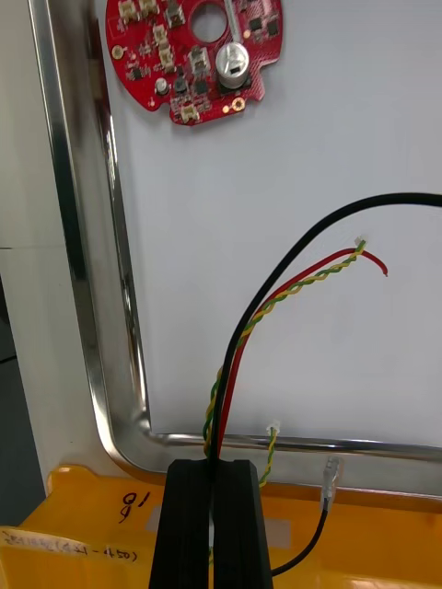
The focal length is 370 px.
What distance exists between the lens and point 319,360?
0.729 feet

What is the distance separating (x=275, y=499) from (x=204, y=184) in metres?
0.216

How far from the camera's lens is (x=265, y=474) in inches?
8.66

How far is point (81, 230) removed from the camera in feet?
0.661

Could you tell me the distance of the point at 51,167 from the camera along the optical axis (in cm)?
23.1

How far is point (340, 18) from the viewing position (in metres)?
0.176

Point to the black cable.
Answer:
(297, 244)

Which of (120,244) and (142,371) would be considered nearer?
(120,244)

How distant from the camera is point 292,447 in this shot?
0.774ft

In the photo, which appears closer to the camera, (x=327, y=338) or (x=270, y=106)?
(x=270, y=106)

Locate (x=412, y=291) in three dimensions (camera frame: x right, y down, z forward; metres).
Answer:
(0.111, -0.002, 0.202)

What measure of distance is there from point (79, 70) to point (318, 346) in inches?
8.10

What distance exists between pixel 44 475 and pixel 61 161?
10.03 inches

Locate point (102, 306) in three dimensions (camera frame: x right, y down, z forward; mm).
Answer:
(-67, 7, 219)

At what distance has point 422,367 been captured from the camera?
21.1 cm

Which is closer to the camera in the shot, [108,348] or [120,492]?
[108,348]

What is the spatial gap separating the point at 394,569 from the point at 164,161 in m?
0.253

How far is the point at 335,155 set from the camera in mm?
192
